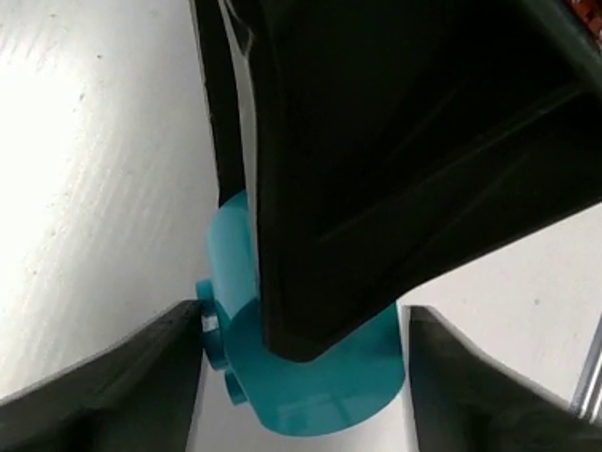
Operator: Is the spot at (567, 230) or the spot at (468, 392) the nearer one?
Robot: the spot at (468, 392)
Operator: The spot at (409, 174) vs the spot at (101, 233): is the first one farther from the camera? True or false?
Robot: false
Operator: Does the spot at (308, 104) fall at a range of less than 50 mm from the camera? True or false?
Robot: false
